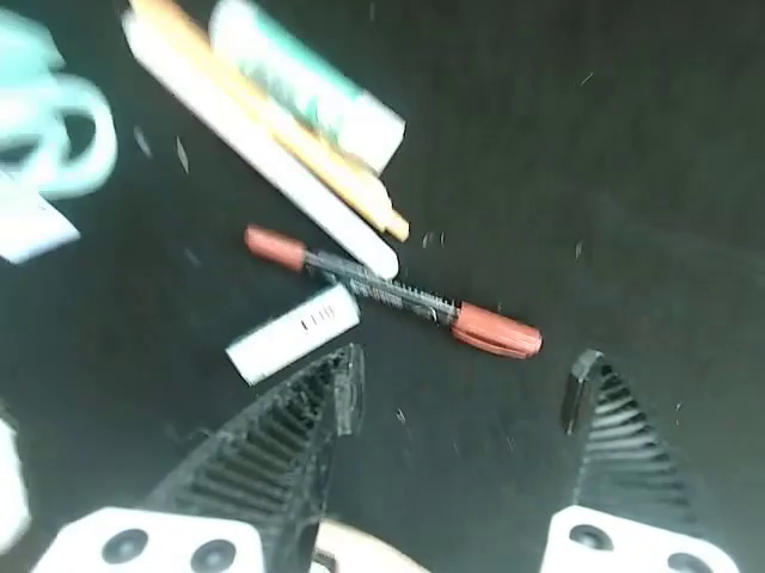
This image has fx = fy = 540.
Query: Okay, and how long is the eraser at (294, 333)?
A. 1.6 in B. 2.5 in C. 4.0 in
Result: B. 2.5 in
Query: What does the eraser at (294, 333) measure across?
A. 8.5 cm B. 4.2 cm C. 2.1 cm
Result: C. 2.1 cm
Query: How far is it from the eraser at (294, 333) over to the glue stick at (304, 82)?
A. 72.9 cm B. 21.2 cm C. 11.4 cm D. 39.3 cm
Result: C. 11.4 cm
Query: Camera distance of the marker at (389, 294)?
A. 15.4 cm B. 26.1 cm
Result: B. 26.1 cm
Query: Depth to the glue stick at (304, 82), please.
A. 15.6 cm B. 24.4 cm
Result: B. 24.4 cm
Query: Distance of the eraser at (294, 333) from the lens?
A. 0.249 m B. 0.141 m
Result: A. 0.249 m
